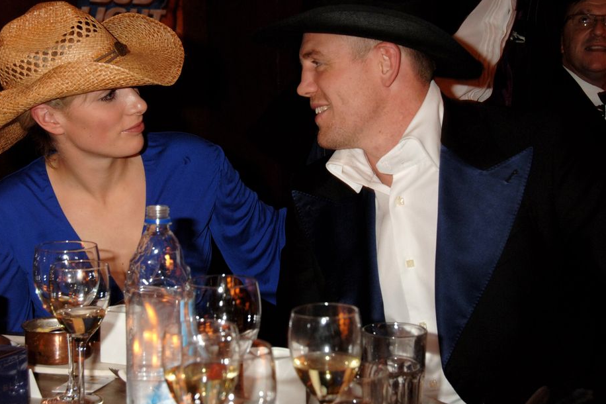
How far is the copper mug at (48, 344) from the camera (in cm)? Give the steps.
Opposite edges: (45, 318), (45, 365)
Real span ≈ 9.4 cm
Span in pixels = 365 - 318 = 47 px
Focal length ≈ 720 px
Depth = focal length · real span / span in pixels = 720 · 9.4 / 47 = 144.0 cm
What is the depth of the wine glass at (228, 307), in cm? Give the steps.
Opposite edges: (242, 276), (242, 352)
Real span ≈ 12.3 cm
Span in pixels = 352 - 276 = 76 px
Depth = focal length · real span / span in pixels = 720 · 12.3 / 76 = 116.5 cm
